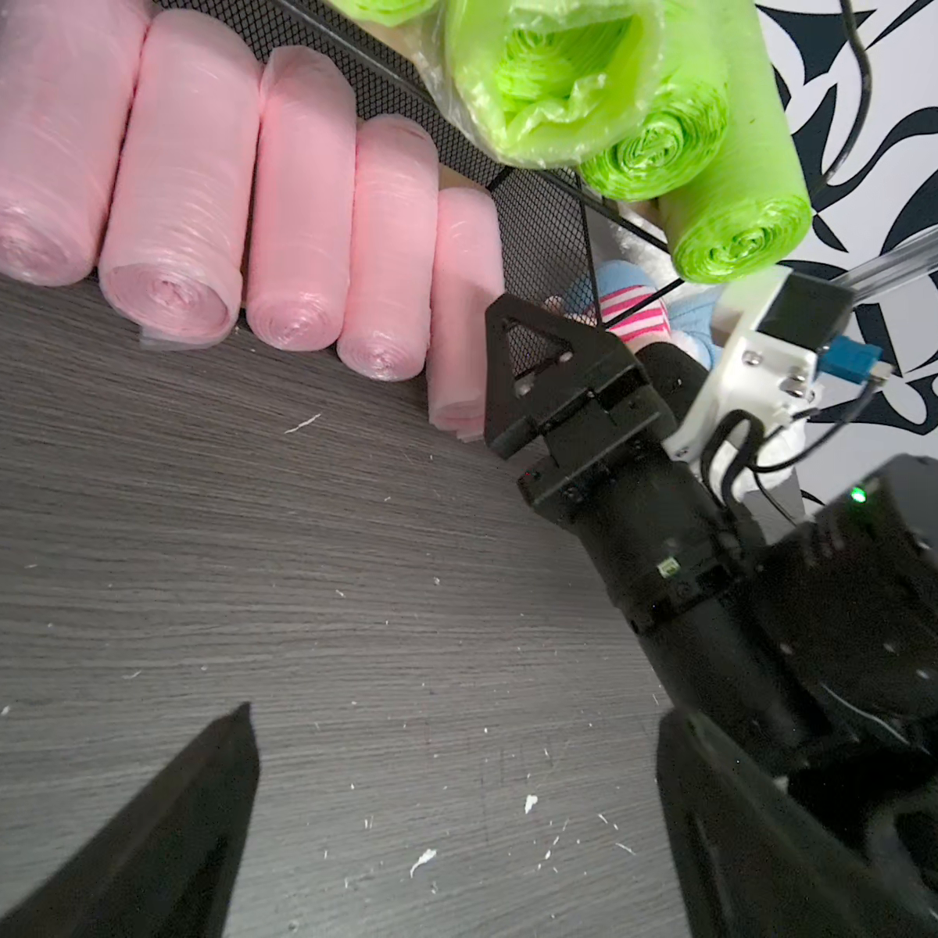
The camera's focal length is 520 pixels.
(1) Which direction along each gripper axis, and how far, to get the fingertips on the pink roll located at (176, 236)? Reply in plain English.
Solution: The fingertips will meet the pink roll located at (176, 236) after a gripper-frame move of 106 mm left, 66 mm up and 155 mm forward.
(2) Could you tell me how far to the left or right the lime green roll located at (556, 66) is from the fingers? Reply in plain English.
Solution: For the fingers to line up with the lime green roll located at (556, 66), the hand should shift 34 mm right.
(3) Along the approach axis only, how far from the fingertips to the lime green roll located at (556, 66)? Reply in plain English.
Solution: Depth-wise, along the approach, the lime green roll located at (556, 66) lies in front of the fingers by 138 mm.
(4) Does pointing the jaws straight at the lime green roll located at (556, 66) require an upward or a downward shift in the gripper camera image? Reply in plain English.
Solution: In the camera picture, the vertical way to aim at the lime green roll located at (556, 66) is up.
